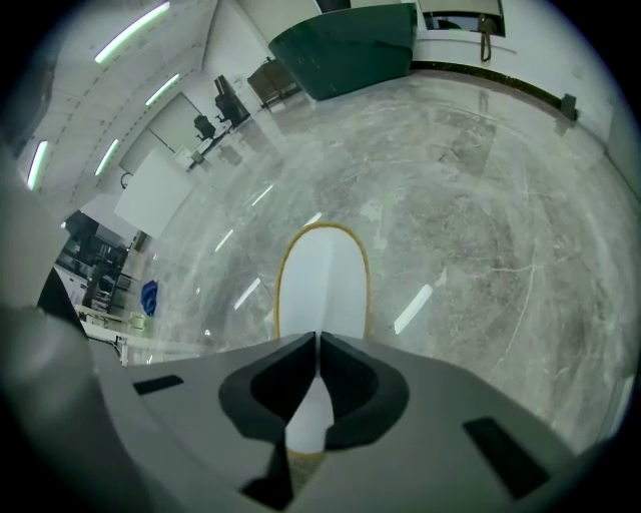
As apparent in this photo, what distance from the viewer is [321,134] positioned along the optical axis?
17.42 inches

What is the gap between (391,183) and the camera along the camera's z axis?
240 mm

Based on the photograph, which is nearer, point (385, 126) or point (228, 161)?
point (385, 126)

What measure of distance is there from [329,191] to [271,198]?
16.4cm

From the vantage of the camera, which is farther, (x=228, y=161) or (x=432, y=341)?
(x=228, y=161)

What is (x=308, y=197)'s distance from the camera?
0.308 meters

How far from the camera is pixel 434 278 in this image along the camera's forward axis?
0.159 meters

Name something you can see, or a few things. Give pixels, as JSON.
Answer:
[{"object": "flat white slipper", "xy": [322, 276]}]

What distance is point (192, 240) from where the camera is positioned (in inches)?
20.30

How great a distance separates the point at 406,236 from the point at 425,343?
137mm

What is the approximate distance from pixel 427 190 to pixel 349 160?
193 millimetres

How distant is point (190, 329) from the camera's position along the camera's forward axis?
1.002ft

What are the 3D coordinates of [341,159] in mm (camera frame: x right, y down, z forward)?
(50, -240, 327)

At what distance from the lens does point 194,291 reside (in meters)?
0.359

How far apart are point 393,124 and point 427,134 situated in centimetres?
11.5

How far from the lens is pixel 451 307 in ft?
0.452

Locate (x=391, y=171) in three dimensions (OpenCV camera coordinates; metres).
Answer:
(0.135, -0.167, 0.251)

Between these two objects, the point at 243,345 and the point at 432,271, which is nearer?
the point at 432,271
